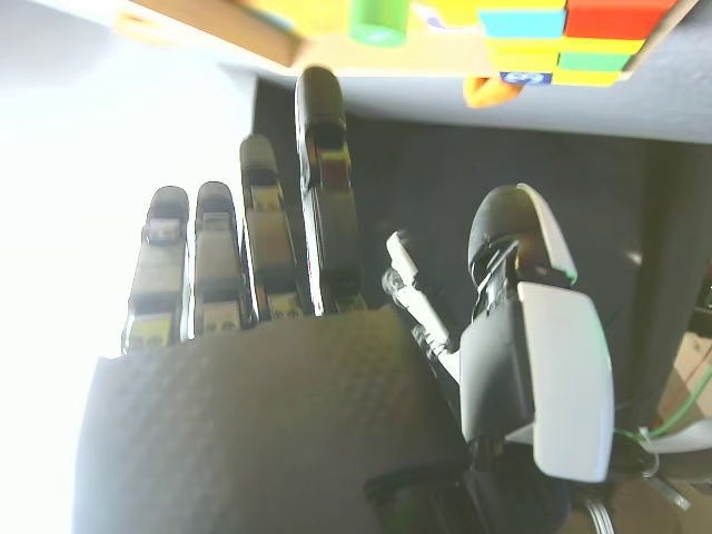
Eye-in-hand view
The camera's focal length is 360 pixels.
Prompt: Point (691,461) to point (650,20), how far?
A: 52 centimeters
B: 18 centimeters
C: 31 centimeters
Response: A

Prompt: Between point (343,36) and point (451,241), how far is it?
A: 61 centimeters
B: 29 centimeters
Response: A

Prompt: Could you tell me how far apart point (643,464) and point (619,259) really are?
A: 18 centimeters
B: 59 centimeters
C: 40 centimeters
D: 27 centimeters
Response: B

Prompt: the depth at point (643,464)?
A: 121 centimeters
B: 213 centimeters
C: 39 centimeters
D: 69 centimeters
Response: C

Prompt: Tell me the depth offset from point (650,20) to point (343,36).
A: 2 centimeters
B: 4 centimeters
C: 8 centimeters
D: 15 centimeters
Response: D

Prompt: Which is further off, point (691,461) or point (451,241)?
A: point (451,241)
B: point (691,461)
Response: A

